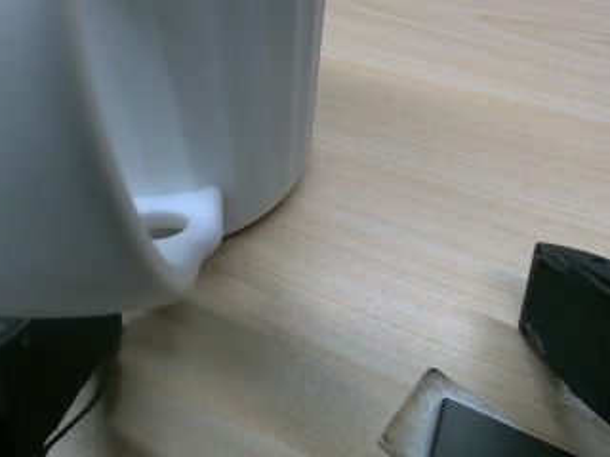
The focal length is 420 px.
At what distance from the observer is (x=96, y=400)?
86mm

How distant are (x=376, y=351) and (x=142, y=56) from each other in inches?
3.04

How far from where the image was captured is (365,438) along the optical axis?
8.5cm

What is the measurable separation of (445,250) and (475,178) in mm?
32

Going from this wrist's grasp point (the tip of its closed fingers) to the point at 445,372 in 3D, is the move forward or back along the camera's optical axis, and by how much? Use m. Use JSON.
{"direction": "back", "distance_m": 0.018}

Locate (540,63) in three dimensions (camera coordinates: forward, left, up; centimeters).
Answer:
(17.5, -9.7, 6.8)

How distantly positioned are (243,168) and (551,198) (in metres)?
0.095

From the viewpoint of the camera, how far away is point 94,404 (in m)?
0.086

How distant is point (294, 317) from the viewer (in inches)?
3.97

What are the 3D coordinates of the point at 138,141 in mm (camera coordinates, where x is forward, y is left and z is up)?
(80, 33, 17)

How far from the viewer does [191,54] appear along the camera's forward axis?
68mm

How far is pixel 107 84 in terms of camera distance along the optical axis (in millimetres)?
70

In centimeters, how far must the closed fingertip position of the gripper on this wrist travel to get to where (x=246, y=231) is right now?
2.0

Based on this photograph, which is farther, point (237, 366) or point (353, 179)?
point (353, 179)

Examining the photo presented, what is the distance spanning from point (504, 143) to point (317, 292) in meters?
0.087

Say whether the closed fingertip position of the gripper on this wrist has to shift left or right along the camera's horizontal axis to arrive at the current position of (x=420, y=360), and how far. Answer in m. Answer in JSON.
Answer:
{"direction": "right", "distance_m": 0.024}

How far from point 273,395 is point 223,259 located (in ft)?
0.124

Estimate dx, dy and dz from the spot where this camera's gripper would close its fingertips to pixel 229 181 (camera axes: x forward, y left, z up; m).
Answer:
(-0.018, 0.020, 0.017)

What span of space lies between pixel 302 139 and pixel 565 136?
0.324 feet

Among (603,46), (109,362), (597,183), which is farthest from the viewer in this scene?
(603,46)

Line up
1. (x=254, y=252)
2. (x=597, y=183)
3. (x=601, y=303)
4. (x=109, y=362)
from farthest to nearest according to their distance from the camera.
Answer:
(x=597, y=183), (x=254, y=252), (x=109, y=362), (x=601, y=303)

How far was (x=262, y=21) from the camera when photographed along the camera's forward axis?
7.1 centimetres

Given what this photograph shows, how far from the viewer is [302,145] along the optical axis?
0.108m

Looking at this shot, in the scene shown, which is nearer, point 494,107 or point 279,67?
point 279,67

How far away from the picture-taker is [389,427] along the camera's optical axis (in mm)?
87

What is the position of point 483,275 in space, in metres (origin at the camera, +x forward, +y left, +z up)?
(0.111, -0.046, -0.012)
